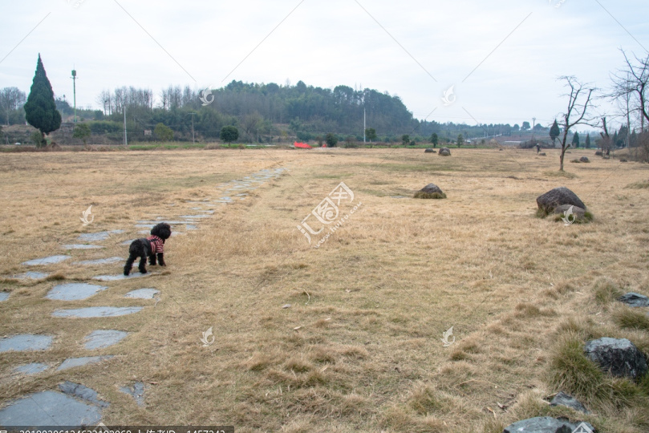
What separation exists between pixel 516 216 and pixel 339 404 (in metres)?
8.29

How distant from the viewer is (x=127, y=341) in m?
3.65

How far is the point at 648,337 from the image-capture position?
140 inches

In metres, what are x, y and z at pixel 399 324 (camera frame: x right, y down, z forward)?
(0.72, 1.03, 4.10)

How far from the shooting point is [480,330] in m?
3.92

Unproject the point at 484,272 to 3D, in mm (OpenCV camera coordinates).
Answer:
(2155, 748, 5720)

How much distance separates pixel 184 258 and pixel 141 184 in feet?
32.5

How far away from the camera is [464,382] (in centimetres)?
309

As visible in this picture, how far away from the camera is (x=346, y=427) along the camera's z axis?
2606mm

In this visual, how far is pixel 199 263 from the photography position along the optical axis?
610cm

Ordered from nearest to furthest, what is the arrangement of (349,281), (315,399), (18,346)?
(315,399) → (18,346) → (349,281)

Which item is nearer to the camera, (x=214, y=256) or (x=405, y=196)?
(x=214, y=256)

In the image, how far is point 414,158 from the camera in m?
34.0

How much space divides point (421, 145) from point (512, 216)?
51.0 metres

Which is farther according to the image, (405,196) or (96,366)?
(405,196)

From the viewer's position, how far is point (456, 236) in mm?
7782

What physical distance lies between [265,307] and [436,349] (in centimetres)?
184

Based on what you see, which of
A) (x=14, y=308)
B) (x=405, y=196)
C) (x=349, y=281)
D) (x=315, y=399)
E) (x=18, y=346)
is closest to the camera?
(x=315, y=399)

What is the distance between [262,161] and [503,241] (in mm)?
21247

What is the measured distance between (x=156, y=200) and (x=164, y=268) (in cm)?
600

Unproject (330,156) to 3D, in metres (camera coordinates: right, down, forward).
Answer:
(0.44, -4.65, 33.23)

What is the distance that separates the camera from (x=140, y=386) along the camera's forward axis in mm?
2996

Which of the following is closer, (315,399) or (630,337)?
(315,399)
